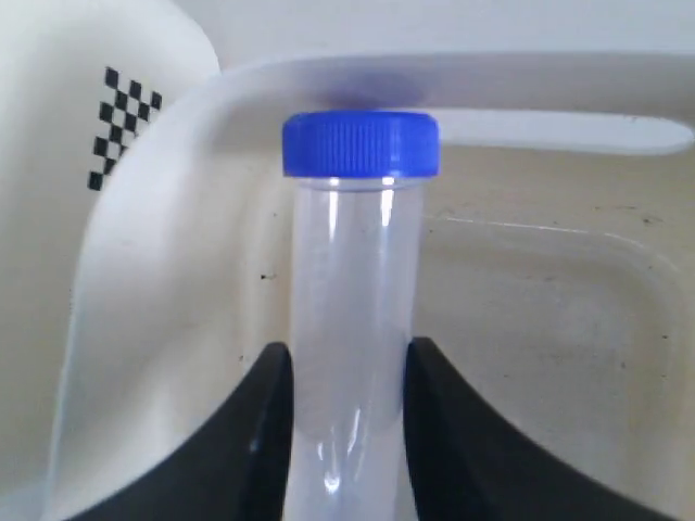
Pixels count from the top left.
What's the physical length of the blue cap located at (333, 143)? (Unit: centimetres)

It's 3.0 centimeters long.

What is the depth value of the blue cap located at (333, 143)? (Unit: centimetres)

Around 9.4 centimeters.

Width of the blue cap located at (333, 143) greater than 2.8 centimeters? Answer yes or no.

No

